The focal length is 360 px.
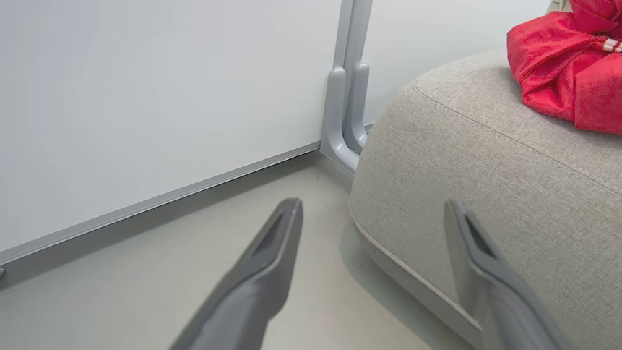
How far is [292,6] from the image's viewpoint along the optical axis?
556 millimetres

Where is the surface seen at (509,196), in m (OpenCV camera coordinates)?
(0.197, 0.020, 0.323)

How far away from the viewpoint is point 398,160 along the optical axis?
41.6cm

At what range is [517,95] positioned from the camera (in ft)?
1.206

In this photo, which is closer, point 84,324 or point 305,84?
point 84,324

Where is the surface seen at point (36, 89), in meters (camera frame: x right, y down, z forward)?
(-0.292, -0.091, 0.413)

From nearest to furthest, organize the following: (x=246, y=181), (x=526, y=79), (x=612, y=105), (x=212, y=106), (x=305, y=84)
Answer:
1. (x=612, y=105)
2. (x=526, y=79)
3. (x=212, y=106)
4. (x=305, y=84)
5. (x=246, y=181)

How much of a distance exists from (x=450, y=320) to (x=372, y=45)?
53.8 centimetres

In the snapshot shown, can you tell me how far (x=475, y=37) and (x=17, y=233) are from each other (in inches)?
42.20

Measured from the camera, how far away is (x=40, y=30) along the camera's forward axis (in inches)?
15.32

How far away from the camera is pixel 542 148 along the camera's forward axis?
31.6cm

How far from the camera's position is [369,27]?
2.240 feet

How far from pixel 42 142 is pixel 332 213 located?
1.473 ft

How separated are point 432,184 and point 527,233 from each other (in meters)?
0.111

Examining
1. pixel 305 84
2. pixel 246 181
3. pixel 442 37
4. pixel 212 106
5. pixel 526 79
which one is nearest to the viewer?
pixel 526 79

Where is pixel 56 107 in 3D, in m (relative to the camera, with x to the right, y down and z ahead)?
(-0.285, -0.076, 0.434)

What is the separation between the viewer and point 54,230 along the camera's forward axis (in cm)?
50.6

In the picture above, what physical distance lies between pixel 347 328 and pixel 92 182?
15.90 inches

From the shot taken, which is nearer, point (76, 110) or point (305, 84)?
point (76, 110)

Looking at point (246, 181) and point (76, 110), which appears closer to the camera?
point (76, 110)

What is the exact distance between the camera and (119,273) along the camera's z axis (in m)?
0.555

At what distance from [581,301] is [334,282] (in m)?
0.357

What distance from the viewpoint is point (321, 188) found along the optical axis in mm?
757
